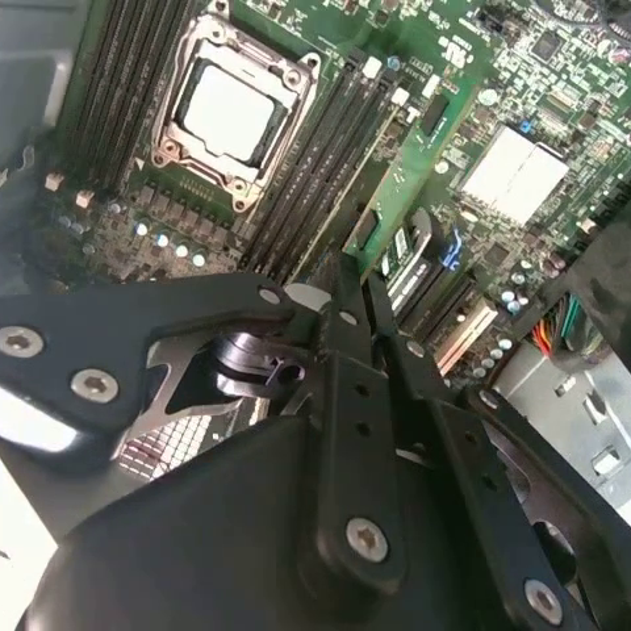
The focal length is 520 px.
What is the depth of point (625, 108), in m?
0.28
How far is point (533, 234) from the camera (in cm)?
31.6
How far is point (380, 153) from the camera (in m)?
0.30
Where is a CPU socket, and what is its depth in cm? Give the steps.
Location: (237, 105)
Endpoints: (193, 171), (261, 45)
Span in the image = sqrt((261 - 193)**2 + (171 - 45)**2) = 143 px
Physical span ~ 8.1 cm
Depth = focal length * physical span / span in the image = 520 * 8.1 / 143 = 29.5 cm
